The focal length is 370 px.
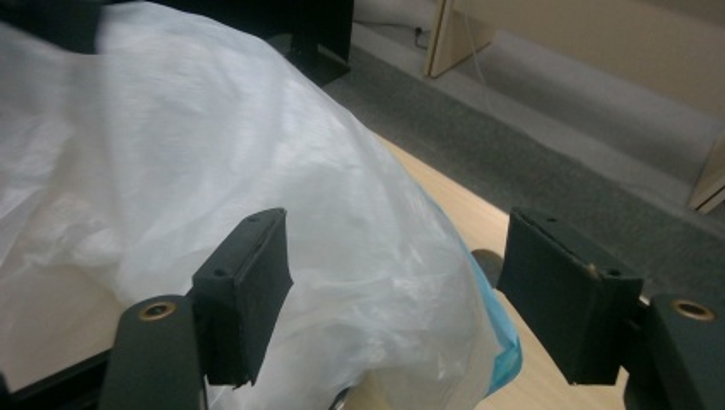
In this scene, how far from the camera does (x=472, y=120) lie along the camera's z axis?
1612 millimetres

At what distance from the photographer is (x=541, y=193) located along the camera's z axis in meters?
1.361

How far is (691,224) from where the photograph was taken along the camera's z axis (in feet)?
4.289

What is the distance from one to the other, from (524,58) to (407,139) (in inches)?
38.36

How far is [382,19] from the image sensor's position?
84.71 inches

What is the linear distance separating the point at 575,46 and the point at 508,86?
1.551ft

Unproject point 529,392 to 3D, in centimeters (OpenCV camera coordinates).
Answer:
(14.9, 16.7, 32.9)

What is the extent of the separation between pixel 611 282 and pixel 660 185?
176.4 cm

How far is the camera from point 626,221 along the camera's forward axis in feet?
4.276

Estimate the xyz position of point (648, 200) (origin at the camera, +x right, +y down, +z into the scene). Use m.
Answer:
(1.068, -0.017, 1.373)

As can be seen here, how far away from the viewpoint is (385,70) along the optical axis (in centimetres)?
181.7

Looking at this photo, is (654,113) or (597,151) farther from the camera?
(654,113)

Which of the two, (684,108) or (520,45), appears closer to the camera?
(684,108)

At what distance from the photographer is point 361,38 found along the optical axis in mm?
2004

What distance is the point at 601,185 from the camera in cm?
141.0

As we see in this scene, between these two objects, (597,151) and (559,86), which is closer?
(597,151)

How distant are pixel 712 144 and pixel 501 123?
918mm

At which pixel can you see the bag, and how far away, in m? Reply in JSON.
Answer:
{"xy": [173, 144], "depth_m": 0.128}
